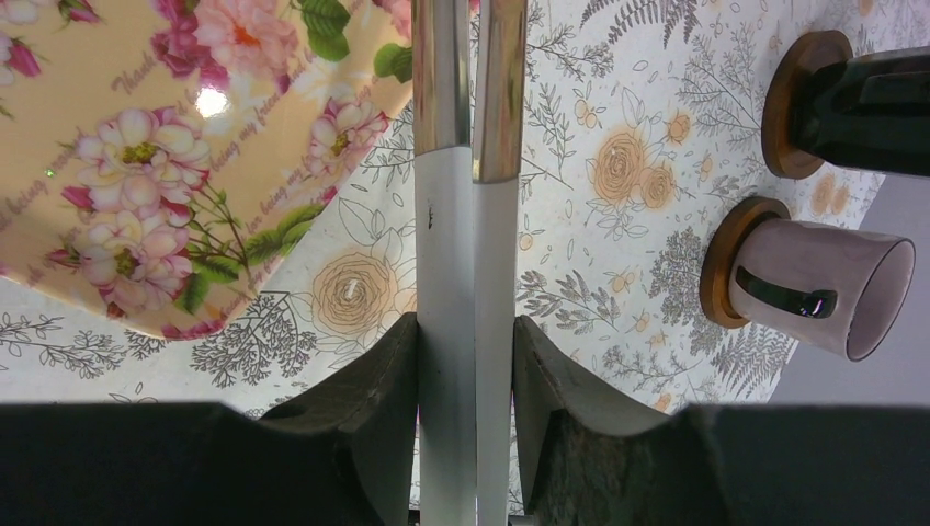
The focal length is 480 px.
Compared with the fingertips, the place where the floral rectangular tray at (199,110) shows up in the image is higher.
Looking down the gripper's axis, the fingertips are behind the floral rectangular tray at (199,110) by 6.3 centimetres.
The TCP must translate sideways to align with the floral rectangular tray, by 9.2 centimetres to the left.
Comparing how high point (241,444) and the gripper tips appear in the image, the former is lower.
